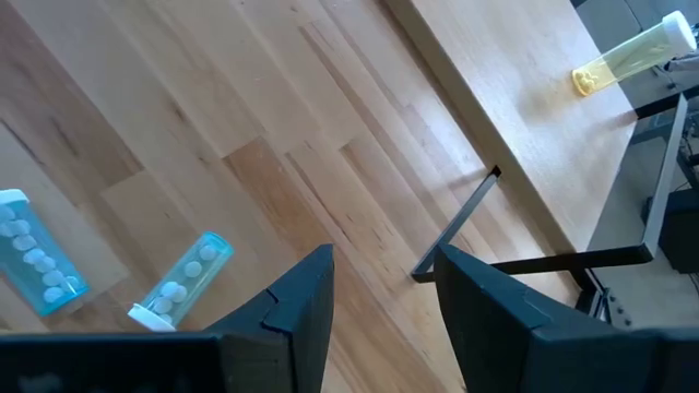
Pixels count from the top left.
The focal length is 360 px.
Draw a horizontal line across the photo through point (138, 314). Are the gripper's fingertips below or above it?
Above
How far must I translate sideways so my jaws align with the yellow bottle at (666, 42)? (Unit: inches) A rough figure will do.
right 7
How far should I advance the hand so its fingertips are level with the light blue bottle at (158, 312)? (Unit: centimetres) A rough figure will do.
7
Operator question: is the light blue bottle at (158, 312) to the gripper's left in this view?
Yes
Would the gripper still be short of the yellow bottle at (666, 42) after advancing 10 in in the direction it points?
No
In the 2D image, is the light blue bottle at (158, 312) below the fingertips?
Yes
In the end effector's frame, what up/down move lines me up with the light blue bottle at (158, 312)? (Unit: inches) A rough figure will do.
down 3
